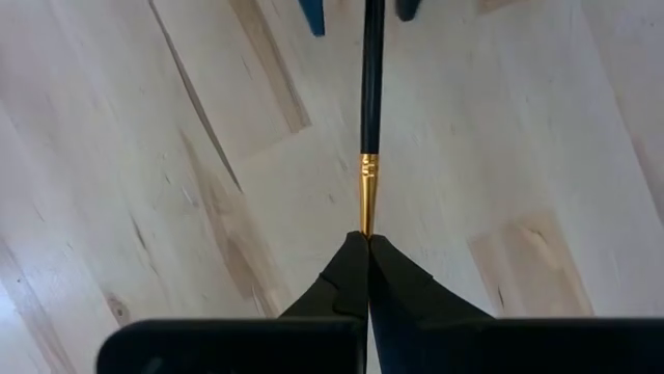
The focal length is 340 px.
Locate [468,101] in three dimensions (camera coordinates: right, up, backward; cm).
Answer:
(6.1, 4.1, -15.3)

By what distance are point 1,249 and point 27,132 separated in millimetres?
60

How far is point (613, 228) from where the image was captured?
157 mm

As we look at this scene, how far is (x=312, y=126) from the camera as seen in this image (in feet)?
0.512

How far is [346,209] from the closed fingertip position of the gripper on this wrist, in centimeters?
5.1

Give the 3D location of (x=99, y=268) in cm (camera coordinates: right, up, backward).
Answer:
(-11.7, -3.9, -16.6)

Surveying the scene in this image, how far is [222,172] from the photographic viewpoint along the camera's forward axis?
0.523 feet

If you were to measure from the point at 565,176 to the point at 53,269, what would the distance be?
25.3 cm

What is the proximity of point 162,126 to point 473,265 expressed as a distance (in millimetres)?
162

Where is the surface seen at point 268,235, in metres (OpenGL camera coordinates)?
(-0.032, -0.022, -0.162)

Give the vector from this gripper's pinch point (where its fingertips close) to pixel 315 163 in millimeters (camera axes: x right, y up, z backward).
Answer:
(-19, 32, -48)

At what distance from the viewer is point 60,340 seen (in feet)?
0.557

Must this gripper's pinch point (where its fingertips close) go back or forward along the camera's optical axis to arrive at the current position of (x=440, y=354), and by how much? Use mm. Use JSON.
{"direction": "back", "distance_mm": 61}

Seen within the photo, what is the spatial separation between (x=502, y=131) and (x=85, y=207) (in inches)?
7.97

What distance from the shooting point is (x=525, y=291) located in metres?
0.161

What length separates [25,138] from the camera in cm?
16.0

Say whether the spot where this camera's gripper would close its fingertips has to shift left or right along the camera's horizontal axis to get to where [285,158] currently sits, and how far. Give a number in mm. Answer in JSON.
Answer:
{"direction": "left", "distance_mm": 33}

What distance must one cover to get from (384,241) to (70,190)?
0.157 metres

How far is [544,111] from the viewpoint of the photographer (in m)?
0.153

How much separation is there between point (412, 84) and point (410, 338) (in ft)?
0.395

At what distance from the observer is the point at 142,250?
164mm

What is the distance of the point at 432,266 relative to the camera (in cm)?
16.1
